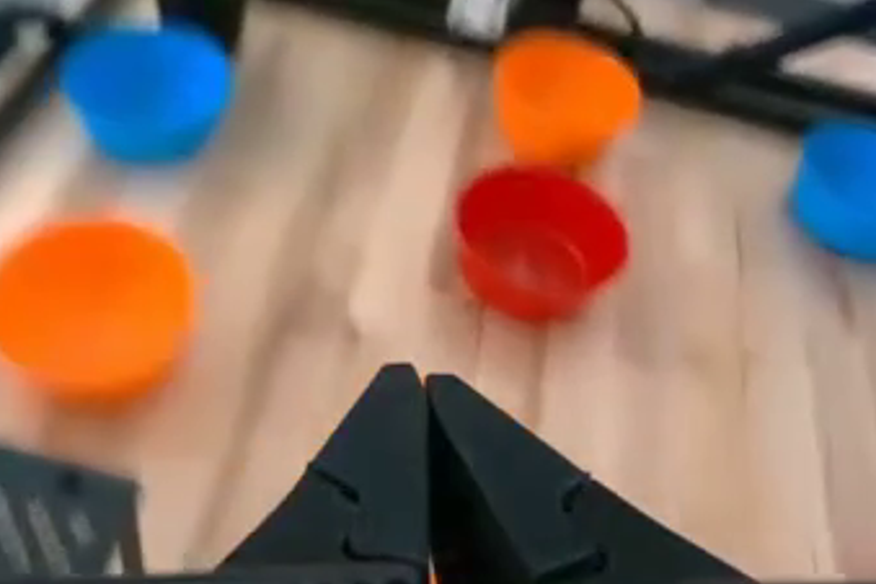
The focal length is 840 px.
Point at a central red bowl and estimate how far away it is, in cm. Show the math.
Location: (541, 228)
Opposite edges: (474, 182), (587, 295)
Apparent span = √((587 − 474)² + (295 − 182)²) = 160 px
Real span ≈ 11.1 cm
Depth = focal length × real span ÷ apparent span = 840 × 11.1 ÷ 160 = 58.3 cm
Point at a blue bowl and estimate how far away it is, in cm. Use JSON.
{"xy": [874, 197], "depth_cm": 65.9}
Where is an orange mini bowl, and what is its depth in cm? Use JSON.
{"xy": [86, 290], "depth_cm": 51.5}
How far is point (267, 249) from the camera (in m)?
0.57
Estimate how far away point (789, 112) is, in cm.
72.6
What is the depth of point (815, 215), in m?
0.64
